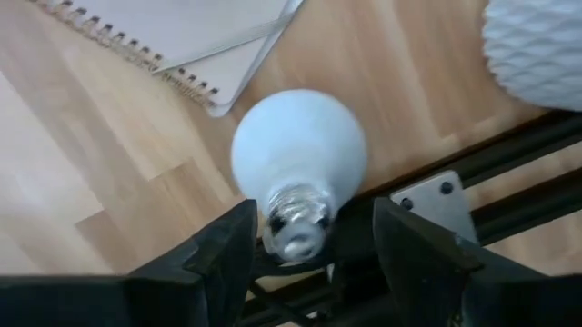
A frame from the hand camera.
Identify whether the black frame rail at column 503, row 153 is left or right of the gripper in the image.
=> right
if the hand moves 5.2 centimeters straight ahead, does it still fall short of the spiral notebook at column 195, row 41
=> yep
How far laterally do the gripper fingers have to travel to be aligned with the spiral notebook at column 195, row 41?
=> left by 7 centimeters
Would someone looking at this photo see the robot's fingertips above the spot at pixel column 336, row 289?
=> yep
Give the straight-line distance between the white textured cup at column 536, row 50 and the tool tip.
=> approximately 16 centimeters
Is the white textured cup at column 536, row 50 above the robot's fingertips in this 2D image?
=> yep
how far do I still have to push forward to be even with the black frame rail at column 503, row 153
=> approximately 10 centimeters
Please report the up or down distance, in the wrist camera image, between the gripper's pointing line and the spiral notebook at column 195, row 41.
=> up by 6 centimeters
